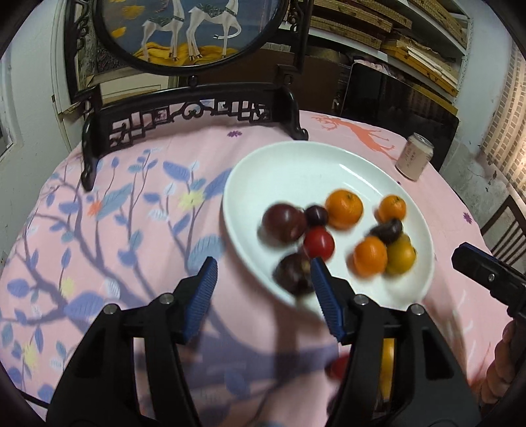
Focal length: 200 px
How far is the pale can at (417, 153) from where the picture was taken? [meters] 0.307 m
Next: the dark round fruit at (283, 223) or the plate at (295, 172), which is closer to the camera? the dark round fruit
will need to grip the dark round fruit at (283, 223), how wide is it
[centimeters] 3.8 cm
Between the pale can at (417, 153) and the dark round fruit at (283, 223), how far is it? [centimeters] 34.7 cm
